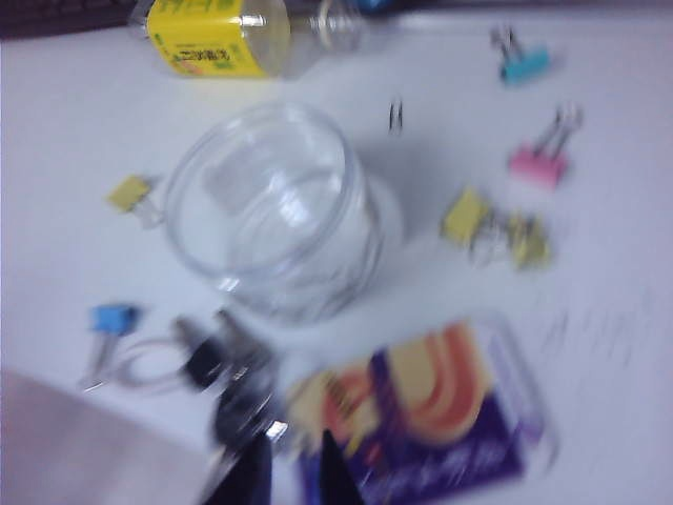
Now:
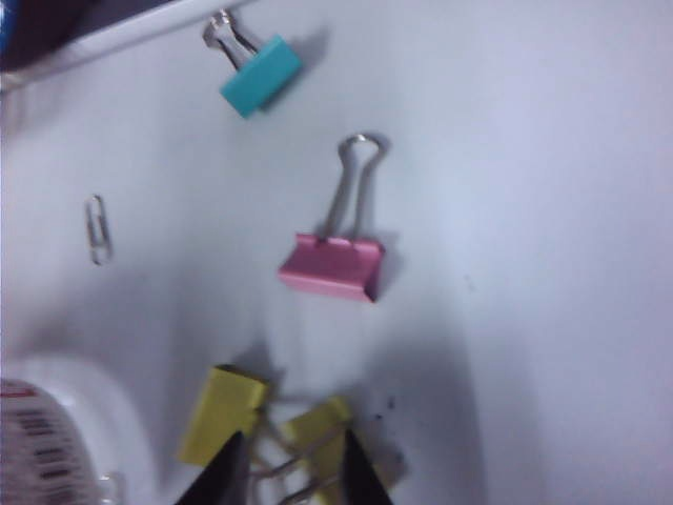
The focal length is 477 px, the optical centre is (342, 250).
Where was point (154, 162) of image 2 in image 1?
[441, 93]
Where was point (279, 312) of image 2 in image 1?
[498, 178]
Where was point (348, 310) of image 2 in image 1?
[539, 186]
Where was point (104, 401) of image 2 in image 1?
[382, 195]
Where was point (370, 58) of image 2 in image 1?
[588, 77]
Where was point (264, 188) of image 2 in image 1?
[506, 121]
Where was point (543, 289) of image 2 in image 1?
[646, 199]
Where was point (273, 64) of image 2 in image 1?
[537, 63]
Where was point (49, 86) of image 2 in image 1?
[380, 37]
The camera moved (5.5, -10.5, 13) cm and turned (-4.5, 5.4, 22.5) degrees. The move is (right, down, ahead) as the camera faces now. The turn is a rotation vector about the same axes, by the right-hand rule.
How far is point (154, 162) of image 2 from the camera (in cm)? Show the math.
Match in image 1: (441, 93)
Lens distortion: small
Without the rotation = (441, 93) rotated by (4.5, -5.4, -22.5) degrees = (322, 35)
Parallax in x = 322 - 154 = 168 px
Pixels from centre = 322 - 342 = -20 px
Depth = (focal length * move right - pixels from centre * move ahead) / parallax = (477 * 5.5 - (-20) * 13) / 168 = (2623.5 - (-260)) / 168 = 2883.5 / 168 = 17.2 cm
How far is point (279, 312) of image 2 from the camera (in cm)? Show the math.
Match in image 1: (498, 178)
Lens distortion: small
Without the rotation = (498, 178) rotated by (4.5, -5.4, -22.5) degrees = (407, 96)
Parallax in y = 96 - 312 = -216 px
Pixels from centre = 96 - 250 = -154 px
Depth = (focal length * move down - pixels from centre * move ahead) / parallax = (477 * (-10.5) - (-154) * 13) / (-216) = (-5008.5 - (-2002)) / (-216) = -3006.5 / (-216) = 13.9 cm
